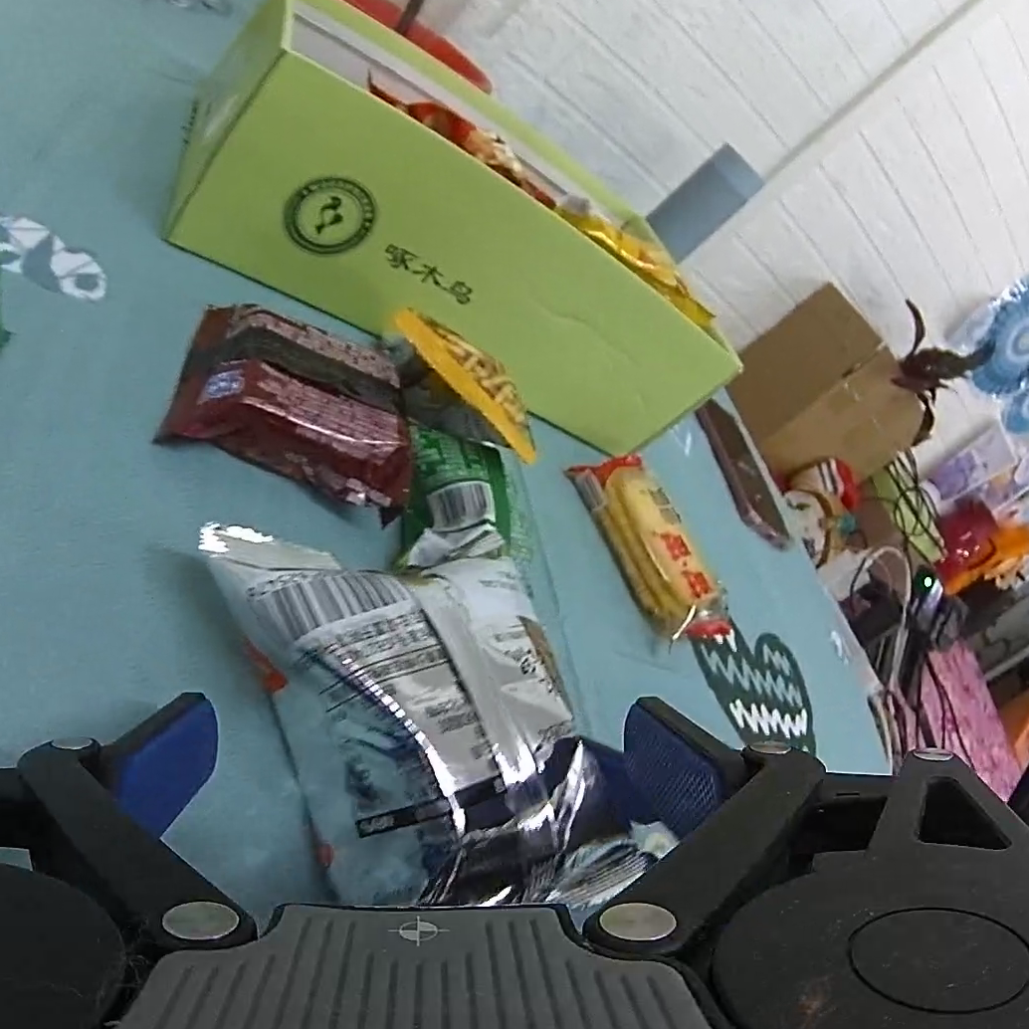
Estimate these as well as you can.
Which way should the light green box at [309, 183] slide to reach the nearer side edge of the photo, left or right?
left
To slide the dark red packet at [293, 399] horizontally in the image until it touches the yellow packet at [459, 390], which way does the dark red packet at [293, 399] move, right or left?
right
Is it true that the part of the light green box at [309, 183] is anywhere but the left half of the image?
no
If this shot were printed on clear film and looked at from the front, would the dark red packet at [293, 399] appear on the left or right of the yellow packet at [459, 390]?
left
